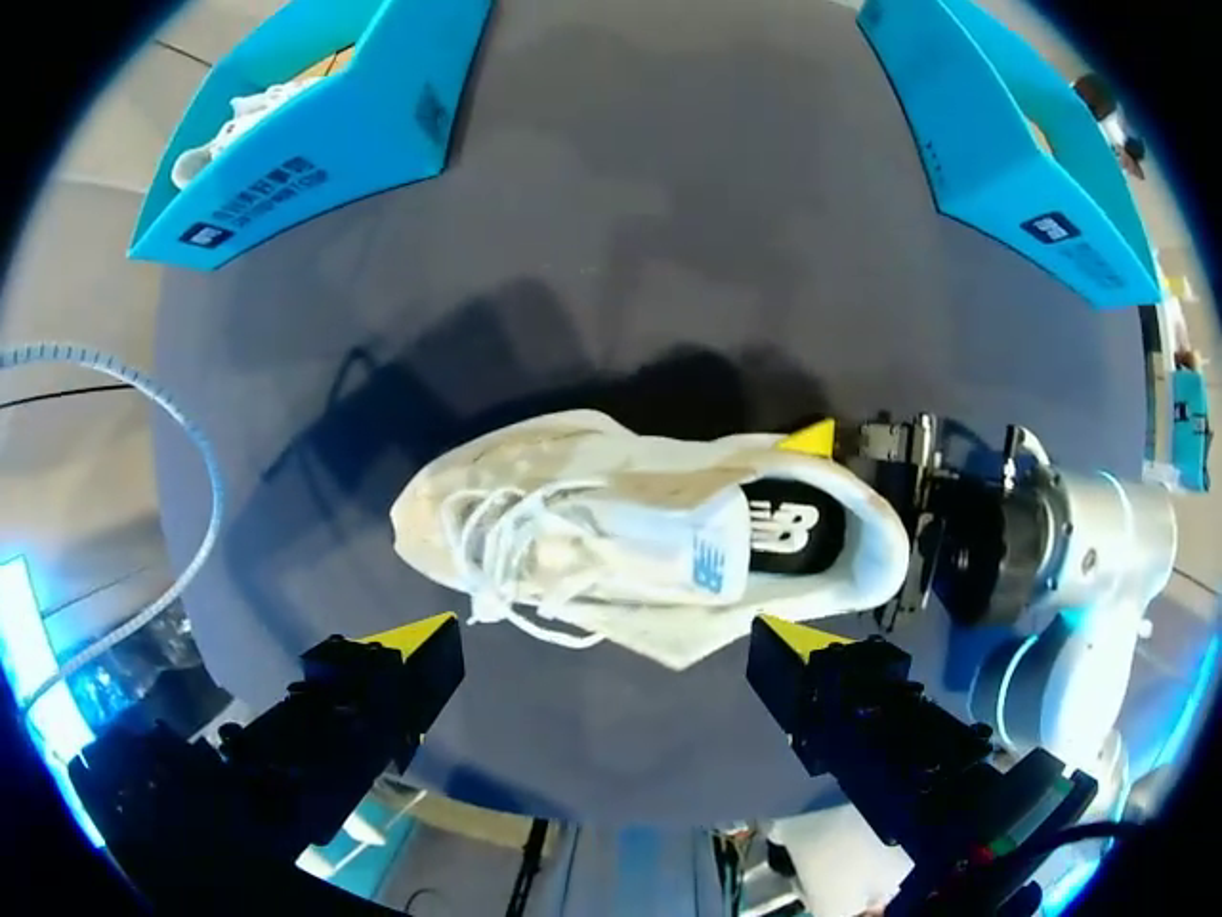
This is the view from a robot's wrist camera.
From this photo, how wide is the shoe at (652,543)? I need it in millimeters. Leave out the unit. 100
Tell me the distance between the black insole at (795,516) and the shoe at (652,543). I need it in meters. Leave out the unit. 0.104
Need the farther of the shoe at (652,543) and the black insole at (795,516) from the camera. black insole
